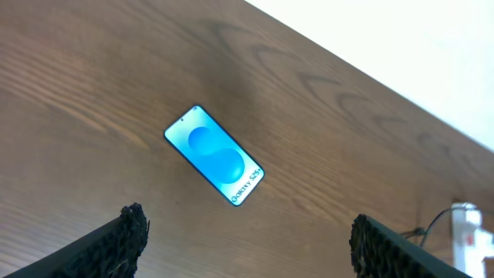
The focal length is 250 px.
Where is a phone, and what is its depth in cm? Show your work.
Position in the image: (197, 137)
Edge pixels: (179, 118), (251, 190)
Apparent size = √((251 − 179)² + (190 − 118)²) = 102 px
True size ≈ 15.6 cm
Distance from the camera = focal length × true size / apparent size = 250 × 15.6 / 102 = 38.2 cm
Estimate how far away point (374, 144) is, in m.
0.53
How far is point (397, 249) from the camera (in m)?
0.07
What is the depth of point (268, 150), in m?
0.43
